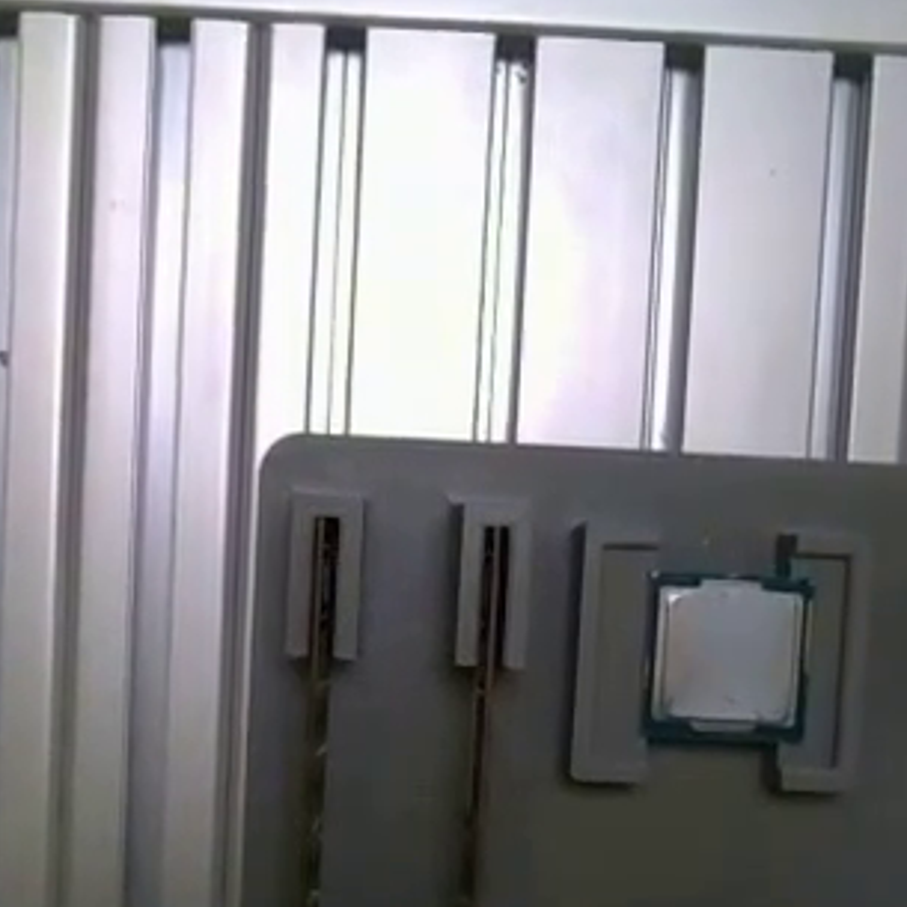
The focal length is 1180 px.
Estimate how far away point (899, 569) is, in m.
0.27
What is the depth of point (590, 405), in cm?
27.3
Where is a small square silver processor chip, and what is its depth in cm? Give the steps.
Location: (730, 634)
Endpoints: (725, 734), (732, 577)
Size in the image = √((732 - 725)² + (734 - 577)²) = 157 px
True size ≈ 3.5 cm
Distance = focal length · true size / size in the image = 1180 · 3.5 / 157 = 26.3 cm
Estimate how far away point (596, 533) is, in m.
0.26
